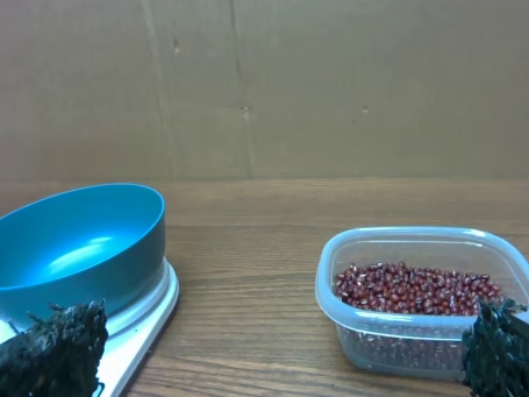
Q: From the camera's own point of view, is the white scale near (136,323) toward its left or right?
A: Left
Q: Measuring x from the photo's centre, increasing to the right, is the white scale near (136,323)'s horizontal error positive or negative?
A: Negative
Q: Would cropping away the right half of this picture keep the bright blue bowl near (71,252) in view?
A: Yes
